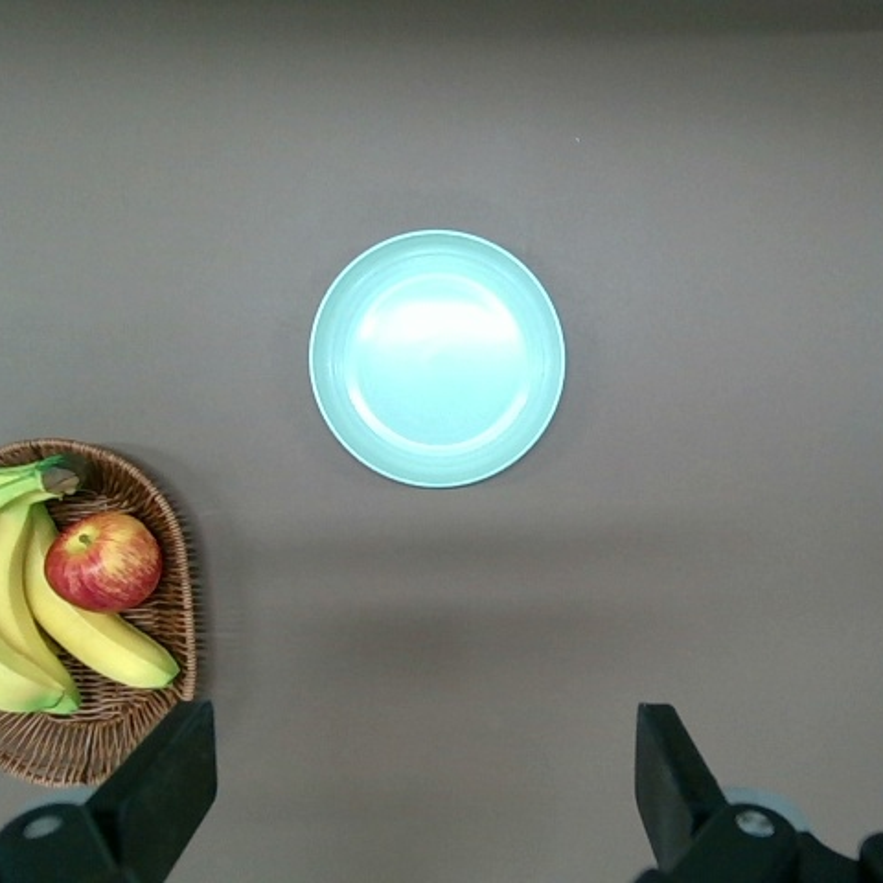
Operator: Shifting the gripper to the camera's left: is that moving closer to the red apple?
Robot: yes
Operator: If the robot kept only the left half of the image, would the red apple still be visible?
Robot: yes
